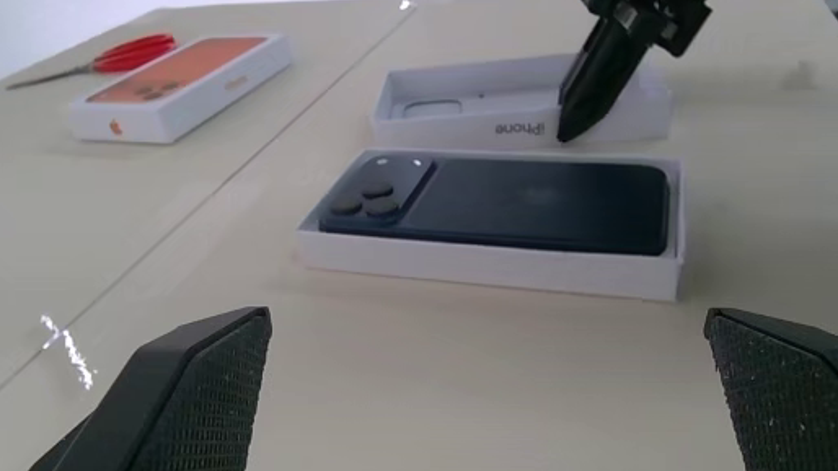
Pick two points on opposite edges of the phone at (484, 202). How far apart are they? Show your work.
True size ≈ 15.8 cm
Edge pixels: (332, 196), (669, 210)
Apparent size = sqrt((669 - 332)^2 + (210 - 196)^2) = 337 px
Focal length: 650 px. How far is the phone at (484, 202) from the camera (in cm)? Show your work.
Depth = focal length * true size / apparent size = 650 * 15.8 / 337 = 30.5 cm
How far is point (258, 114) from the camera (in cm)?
48.1
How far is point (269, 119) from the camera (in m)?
0.473
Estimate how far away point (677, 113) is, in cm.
39.8
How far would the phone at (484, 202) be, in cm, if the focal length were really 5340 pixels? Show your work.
Depth = focal length * true size / apparent size = 5340 * 15.8 / 337 = 250.4 cm
